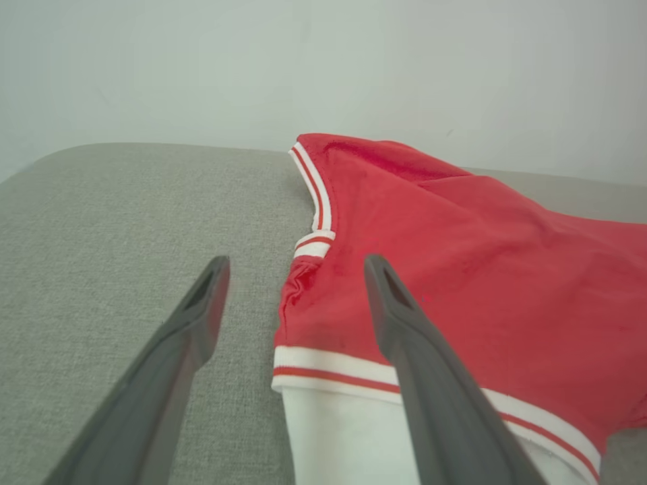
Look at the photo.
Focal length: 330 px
How far away from the viewer does the spot at (180, 154) sit in cm? Digits only. 36.1
Please compare the spot at (264, 169) and the garment at (501, 282) and say which is nearer to the camera. garment at (501, 282)
From the camera's point of view, is the spot at (250, 410) or the spot at (631, 160) farther away? spot at (631, 160)
From this vantage point, how far off is the spot at (180, 322) in cm? Digits only. 7.7
How far is the spot at (247, 411) from where the picture was taken in cm? Digits only. 15.7
Let me know whether the spot at (257, 450) is farther from the camera than 40 cm. Nope.
Could you tell me how far apart the spot at (631, 160) and the spot at (180, 154) really are in cm? Digits only. 81.2
